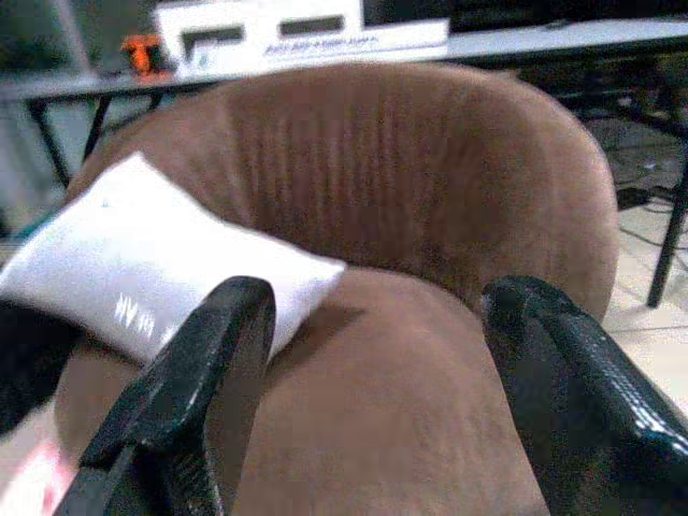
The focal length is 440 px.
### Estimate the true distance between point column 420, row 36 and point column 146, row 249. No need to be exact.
96 cm.

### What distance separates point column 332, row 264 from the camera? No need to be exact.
61 cm.

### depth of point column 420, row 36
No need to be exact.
117 cm.

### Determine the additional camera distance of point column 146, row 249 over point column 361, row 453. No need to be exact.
7 cm.

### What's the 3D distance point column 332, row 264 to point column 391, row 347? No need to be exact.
14 cm.

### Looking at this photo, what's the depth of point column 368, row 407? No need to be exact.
51 cm.

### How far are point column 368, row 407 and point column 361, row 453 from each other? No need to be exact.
5 cm.

